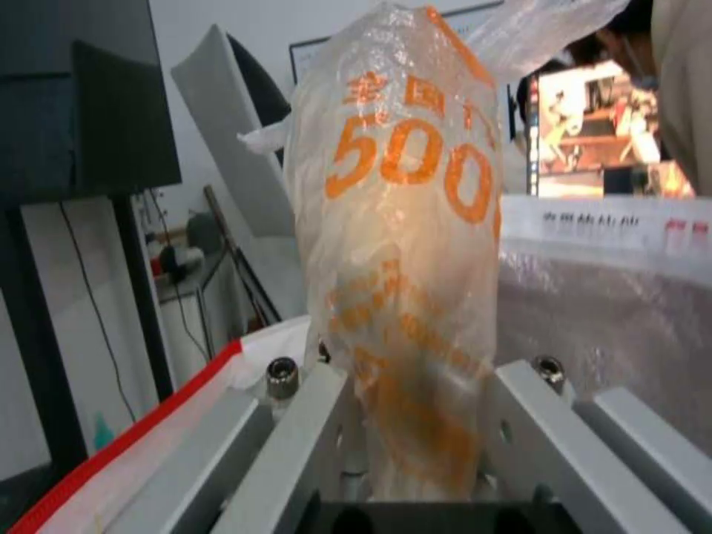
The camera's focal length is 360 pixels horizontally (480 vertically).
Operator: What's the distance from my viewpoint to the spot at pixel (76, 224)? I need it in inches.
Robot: 38.0 in
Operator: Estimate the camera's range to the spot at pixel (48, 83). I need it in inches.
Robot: 28.5 in
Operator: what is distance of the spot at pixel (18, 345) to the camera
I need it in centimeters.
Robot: 66.6 cm
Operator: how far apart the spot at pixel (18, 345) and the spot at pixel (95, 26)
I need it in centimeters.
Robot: 62.5 cm
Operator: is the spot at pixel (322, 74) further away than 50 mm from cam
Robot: Yes
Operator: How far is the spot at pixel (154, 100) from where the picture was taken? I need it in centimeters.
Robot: 121.3 cm
